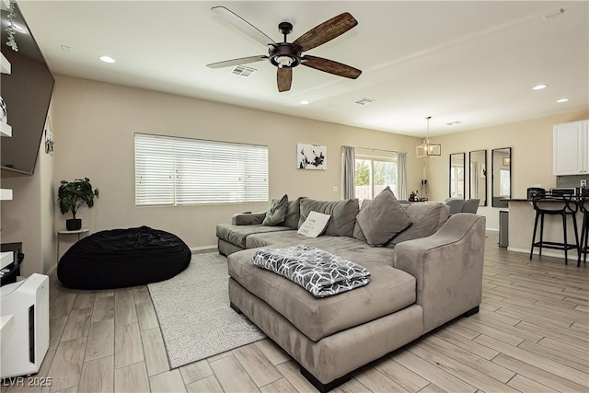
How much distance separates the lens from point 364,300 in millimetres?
1617

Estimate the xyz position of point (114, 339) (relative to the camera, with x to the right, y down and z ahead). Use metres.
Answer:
(-1.31, 1.03, 2.04)

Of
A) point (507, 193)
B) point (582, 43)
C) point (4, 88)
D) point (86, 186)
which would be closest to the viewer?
point (4, 88)

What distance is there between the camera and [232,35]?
3.01 metres

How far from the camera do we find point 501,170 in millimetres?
7113

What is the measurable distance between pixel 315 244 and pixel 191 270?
183 centimetres

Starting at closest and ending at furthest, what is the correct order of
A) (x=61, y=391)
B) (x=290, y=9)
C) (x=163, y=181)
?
(x=61, y=391) → (x=290, y=9) → (x=163, y=181)

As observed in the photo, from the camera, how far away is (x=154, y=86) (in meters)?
4.48

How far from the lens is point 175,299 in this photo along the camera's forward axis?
2748 mm

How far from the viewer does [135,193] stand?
4.59 metres

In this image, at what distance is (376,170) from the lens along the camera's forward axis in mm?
8117

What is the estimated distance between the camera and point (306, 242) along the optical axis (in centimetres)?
315

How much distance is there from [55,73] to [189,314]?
4.02 metres

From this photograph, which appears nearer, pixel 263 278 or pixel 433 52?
pixel 263 278

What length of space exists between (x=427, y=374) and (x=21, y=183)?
416cm

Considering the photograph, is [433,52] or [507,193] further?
[507,193]

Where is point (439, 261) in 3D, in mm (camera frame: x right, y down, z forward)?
(1031, 465, 1999)

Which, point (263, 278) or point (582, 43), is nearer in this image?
point (263, 278)

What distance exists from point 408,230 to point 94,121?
4.65 metres

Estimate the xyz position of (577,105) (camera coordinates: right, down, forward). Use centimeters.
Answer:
(558, -180, 555)

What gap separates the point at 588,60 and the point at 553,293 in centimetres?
303

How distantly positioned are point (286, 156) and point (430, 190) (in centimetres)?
521

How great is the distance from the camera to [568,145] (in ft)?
18.7
